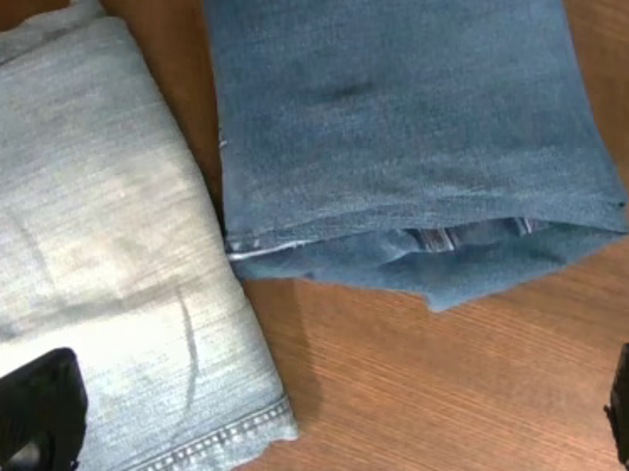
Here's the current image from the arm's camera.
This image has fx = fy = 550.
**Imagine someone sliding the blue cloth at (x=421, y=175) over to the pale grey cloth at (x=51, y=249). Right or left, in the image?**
left

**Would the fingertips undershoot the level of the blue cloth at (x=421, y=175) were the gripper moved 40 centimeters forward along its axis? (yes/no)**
No.

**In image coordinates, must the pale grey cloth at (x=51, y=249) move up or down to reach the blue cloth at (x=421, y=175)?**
up

